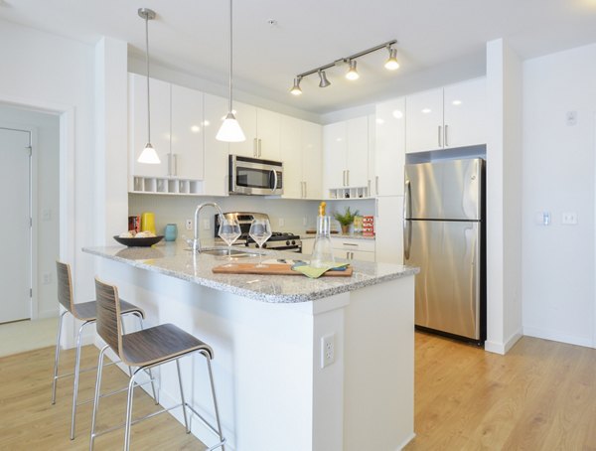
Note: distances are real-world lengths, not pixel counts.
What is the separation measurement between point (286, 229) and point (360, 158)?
1.36 metres

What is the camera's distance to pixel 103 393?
92.6 inches

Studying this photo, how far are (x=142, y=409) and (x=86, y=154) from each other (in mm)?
2180

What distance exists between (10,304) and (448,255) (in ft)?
14.7

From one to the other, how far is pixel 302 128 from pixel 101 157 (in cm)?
243

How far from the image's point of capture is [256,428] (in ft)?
4.98

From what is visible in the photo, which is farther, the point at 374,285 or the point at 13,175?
the point at 13,175

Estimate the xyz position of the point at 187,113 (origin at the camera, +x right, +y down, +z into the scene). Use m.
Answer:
(-1.07, -1.08, 3.49)

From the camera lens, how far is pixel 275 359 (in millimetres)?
1407

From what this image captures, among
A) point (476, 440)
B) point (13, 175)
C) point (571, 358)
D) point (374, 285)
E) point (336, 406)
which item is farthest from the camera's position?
point (13, 175)

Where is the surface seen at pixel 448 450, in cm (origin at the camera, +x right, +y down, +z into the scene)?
(75, 112, 179)

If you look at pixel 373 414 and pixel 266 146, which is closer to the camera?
pixel 373 414

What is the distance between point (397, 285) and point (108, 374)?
86.8 inches

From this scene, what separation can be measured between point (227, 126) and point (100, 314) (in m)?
1.20

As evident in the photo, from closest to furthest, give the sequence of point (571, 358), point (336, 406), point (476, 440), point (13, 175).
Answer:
point (336, 406) < point (476, 440) < point (571, 358) < point (13, 175)

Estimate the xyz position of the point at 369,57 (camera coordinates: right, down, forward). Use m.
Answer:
(0.65, -1.55, 3.32)

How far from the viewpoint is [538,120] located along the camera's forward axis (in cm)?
337

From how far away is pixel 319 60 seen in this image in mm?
3404

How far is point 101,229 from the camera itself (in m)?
3.05

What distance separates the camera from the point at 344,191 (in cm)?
482

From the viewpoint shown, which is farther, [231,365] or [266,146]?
[266,146]

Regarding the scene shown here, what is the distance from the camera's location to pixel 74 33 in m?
2.93

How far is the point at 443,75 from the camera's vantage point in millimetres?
3775
